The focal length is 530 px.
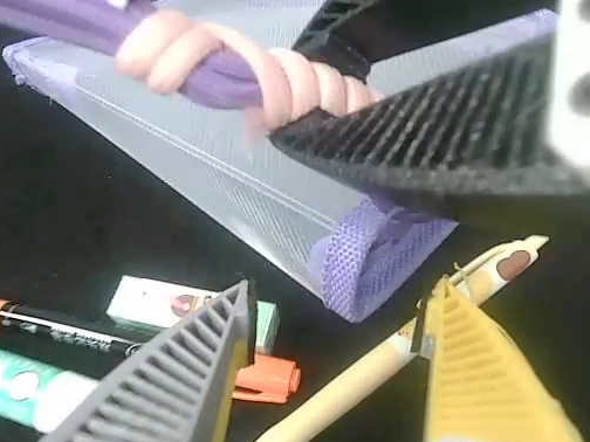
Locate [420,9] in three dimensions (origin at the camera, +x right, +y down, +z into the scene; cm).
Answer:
(2.5, -4.2, 10.6)

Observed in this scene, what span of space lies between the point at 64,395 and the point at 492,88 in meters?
0.16

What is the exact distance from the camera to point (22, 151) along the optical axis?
0.28 meters

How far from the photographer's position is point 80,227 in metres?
0.25

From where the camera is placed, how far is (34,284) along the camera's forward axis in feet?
0.76

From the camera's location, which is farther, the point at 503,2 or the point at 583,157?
the point at 503,2

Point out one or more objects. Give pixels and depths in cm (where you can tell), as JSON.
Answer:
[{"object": "cream pen", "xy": [343, 394], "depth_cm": 17.2}, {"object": "pouch", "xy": [214, 178]}]

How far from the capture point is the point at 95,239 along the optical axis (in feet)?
0.80

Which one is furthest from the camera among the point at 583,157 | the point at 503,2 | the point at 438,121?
the point at 503,2

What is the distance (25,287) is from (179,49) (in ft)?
0.57

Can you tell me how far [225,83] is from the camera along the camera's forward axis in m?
0.10

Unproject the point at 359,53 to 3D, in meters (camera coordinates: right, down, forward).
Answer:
(0.015, -0.038, 0.120)

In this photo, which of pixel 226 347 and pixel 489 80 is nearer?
pixel 489 80

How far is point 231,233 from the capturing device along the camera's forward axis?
0.769 feet

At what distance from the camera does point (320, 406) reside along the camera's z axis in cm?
17.1

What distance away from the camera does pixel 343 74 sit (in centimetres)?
11.8

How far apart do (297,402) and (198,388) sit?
103 mm

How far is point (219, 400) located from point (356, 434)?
0.10 meters
